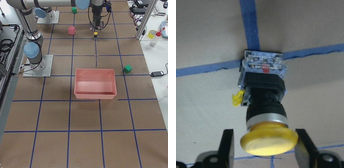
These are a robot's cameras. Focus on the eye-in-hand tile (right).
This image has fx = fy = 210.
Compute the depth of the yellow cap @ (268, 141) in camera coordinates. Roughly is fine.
approximately 130 mm
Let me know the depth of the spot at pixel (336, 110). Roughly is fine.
approximately 267 mm
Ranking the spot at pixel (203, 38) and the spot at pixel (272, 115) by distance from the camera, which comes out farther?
the spot at pixel (203, 38)
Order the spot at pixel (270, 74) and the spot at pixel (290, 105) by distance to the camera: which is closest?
the spot at pixel (270, 74)
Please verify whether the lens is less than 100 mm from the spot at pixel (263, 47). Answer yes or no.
no
